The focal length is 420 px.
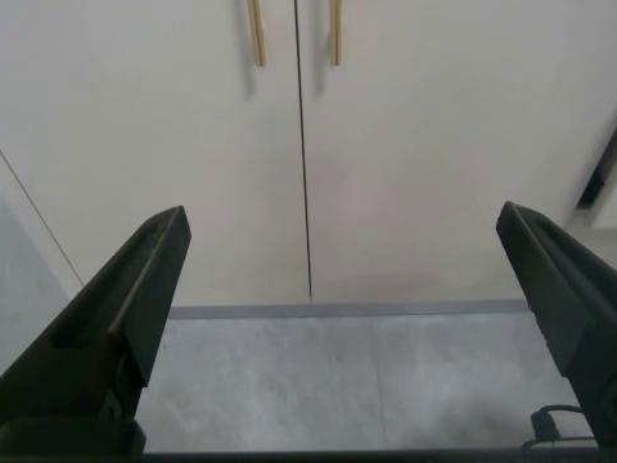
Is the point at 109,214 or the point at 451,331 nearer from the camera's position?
the point at 109,214

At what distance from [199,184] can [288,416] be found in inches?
18.01

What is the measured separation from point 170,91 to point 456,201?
426 mm

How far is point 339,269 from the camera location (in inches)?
28.78

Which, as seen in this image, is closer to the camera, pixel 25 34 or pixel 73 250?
pixel 25 34

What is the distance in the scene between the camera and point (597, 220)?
0.637 m

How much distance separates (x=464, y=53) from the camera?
0.472 m

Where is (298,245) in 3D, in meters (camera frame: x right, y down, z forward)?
(-0.015, 0.022, 0.689)

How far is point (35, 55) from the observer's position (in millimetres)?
486

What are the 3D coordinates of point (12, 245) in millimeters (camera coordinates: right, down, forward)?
(-464, 21, 653)

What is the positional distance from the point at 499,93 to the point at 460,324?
53.9 cm

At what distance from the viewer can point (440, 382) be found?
79.5 cm

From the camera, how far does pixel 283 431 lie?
29.45 inches

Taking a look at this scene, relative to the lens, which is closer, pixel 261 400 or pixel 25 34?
pixel 25 34

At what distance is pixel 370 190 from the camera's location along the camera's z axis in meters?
0.610

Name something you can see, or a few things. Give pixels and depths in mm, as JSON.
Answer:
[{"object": "grey floor", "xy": [354, 373], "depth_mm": 820}, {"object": "closed cabinet doors", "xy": [445, 153], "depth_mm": 563}]

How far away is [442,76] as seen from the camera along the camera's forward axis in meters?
0.491

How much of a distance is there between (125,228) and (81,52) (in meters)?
0.277
